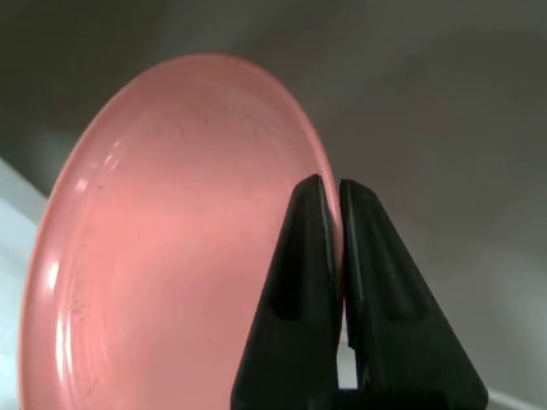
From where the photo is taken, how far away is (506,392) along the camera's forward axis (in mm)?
205

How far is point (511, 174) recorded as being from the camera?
0.27m

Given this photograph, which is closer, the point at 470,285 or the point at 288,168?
the point at 288,168

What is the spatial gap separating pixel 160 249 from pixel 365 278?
4.47 inches

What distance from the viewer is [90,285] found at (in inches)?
7.74

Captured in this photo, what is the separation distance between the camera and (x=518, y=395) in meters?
0.20

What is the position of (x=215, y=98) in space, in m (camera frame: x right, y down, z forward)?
(-0.022, -0.041, 0.162)

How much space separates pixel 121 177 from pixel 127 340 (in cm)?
7.2

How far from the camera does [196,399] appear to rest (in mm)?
152

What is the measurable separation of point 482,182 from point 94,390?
253 mm

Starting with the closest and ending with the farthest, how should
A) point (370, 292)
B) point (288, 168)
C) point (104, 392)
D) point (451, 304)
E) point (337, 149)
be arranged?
point (370, 292)
point (288, 168)
point (104, 392)
point (451, 304)
point (337, 149)

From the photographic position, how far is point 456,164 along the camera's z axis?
28.5 cm

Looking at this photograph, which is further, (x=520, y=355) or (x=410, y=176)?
(x=410, y=176)

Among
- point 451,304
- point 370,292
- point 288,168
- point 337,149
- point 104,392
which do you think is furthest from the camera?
point 337,149

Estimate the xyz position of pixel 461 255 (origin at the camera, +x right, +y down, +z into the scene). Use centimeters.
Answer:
(11.7, 3.1, 25.2)

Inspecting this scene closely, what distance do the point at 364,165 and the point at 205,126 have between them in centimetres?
16.4

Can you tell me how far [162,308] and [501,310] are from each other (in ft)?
0.60

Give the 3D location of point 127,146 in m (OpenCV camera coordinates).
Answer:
(-0.066, -0.026, 0.193)

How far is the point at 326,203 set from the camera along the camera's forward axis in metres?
0.11

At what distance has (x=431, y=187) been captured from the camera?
282 mm

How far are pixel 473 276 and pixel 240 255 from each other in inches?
6.32

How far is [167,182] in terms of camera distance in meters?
0.18

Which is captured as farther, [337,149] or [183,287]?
[337,149]
